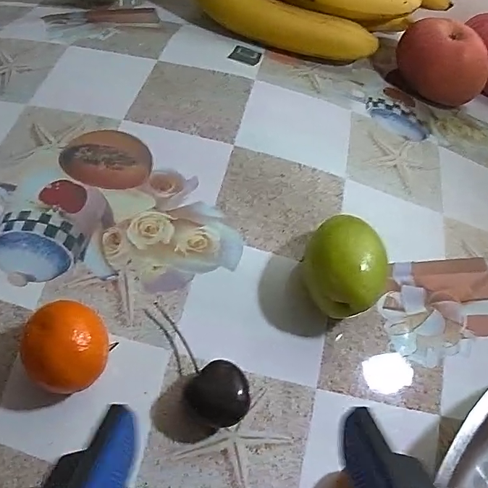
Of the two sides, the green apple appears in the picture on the right.
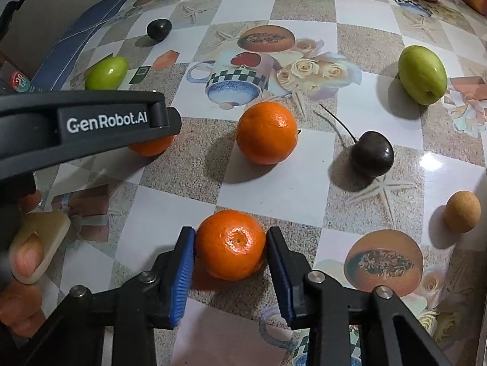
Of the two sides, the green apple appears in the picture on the left.
